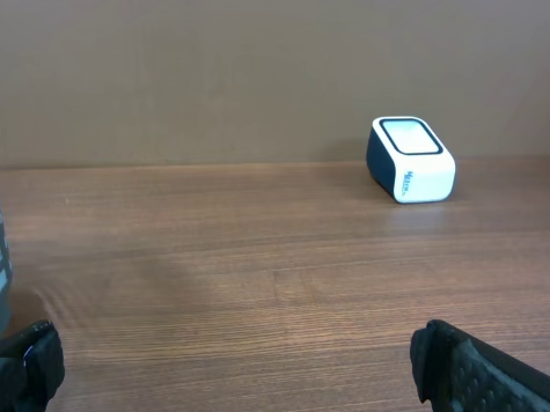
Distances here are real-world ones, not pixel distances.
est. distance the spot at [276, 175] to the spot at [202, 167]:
12.1 cm
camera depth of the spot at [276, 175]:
59.1 cm
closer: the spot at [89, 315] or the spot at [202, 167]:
the spot at [89, 315]
